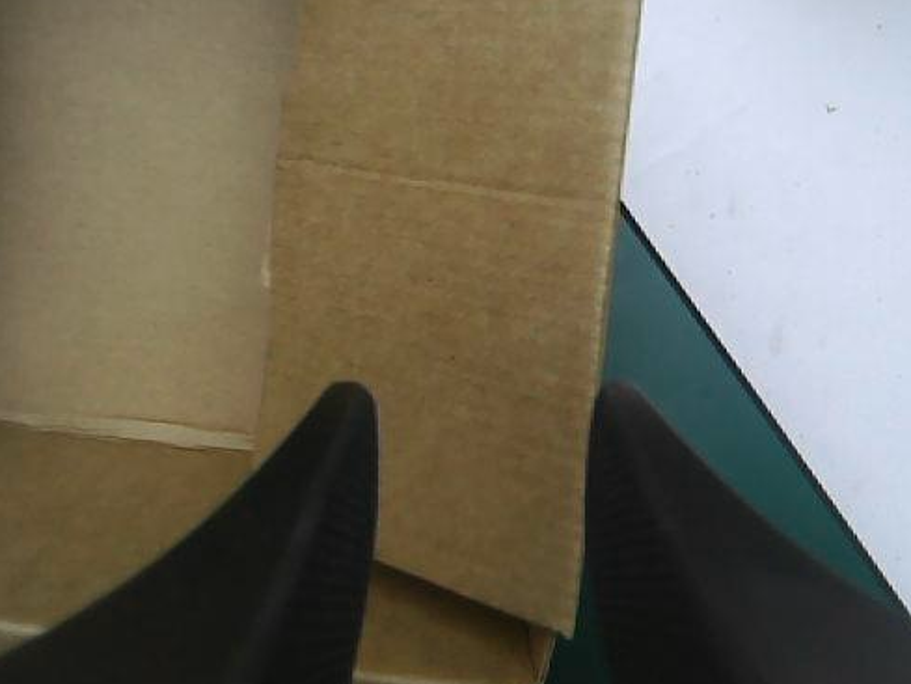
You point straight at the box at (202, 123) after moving 0.07 m to the left and 0.01 m up.
